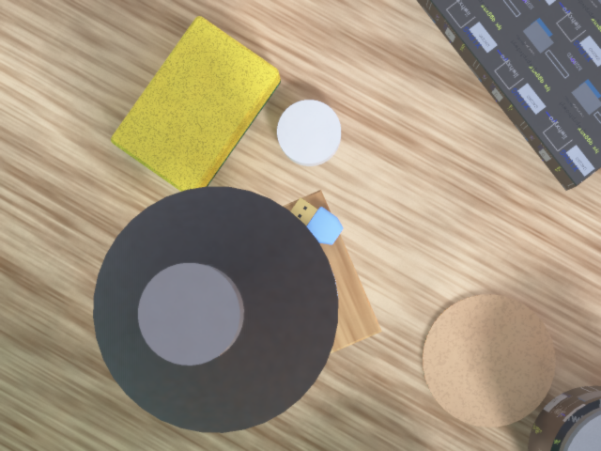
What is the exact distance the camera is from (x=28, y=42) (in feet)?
2.812

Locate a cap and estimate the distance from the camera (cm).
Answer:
[309, 132], 82.9 cm

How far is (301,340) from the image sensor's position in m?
0.416

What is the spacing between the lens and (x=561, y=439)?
29.33 inches

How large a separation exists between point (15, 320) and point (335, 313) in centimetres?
46.5

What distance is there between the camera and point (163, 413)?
1.409ft

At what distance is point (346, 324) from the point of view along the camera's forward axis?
2.190 ft

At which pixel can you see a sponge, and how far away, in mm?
(197, 107), 814 mm

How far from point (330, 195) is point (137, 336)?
1.499 ft

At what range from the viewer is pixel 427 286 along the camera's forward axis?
84.1 cm

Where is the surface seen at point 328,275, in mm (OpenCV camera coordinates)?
(10, 18, 433)

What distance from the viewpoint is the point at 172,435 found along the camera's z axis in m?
0.841

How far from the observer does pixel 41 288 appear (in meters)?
0.848

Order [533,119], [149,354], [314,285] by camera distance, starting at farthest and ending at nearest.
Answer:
[533,119]
[314,285]
[149,354]

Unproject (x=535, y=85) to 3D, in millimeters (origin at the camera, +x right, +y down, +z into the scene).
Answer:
(155, -92, 807)

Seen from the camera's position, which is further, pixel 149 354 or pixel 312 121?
pixel 312 121

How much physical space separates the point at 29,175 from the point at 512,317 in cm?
34.7

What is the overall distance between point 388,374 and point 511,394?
84 mm

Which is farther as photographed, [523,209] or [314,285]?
[523,209]
